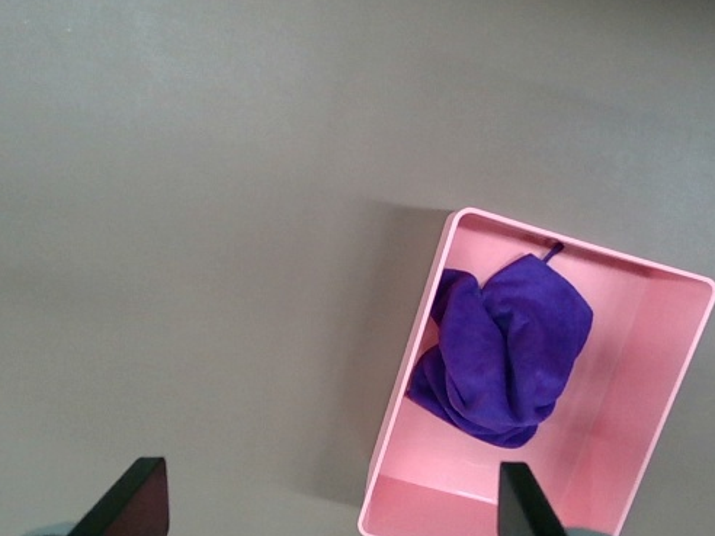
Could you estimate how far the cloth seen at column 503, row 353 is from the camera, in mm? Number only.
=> 554
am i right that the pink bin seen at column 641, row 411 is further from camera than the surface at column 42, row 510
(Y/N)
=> N
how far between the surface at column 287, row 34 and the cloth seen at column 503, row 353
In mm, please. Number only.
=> 377
